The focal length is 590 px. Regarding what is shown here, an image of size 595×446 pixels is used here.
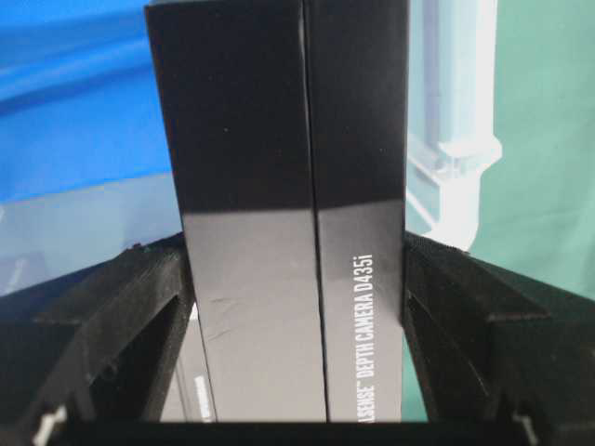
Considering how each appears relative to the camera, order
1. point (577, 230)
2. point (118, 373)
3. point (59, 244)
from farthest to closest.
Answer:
point (577, 230) > point (59, 244) > point (118, 373)

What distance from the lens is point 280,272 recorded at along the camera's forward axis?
14.5 cm

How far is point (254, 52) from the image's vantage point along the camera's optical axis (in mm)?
122

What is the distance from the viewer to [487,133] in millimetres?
269

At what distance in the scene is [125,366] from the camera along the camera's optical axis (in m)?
0.128

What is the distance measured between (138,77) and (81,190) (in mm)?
99

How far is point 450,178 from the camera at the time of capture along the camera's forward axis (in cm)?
28.3

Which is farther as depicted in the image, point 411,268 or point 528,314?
point 411,268

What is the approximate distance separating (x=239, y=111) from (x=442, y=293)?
0.058 metres

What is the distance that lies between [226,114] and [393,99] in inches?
1.43

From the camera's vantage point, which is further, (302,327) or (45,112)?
(45,112)

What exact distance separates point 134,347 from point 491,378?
76 millimetres

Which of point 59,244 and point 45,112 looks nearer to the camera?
point 45,112

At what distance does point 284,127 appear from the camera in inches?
5.10

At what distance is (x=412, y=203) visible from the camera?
328 millimetres

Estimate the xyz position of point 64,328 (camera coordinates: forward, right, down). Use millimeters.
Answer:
(95, -36, 18)

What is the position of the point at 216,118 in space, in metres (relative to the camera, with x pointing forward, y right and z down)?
(0.128, -0.016, -0.022)

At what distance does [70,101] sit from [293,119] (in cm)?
26.7

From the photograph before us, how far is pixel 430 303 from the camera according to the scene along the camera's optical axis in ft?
0.441

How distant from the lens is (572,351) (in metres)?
0.088

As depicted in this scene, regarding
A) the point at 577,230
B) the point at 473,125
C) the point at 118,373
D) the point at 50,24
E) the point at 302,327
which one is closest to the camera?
the point at 118,373

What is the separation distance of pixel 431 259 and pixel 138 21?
10.76 inches

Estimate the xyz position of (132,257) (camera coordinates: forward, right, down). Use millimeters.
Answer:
(134, -35, 9)
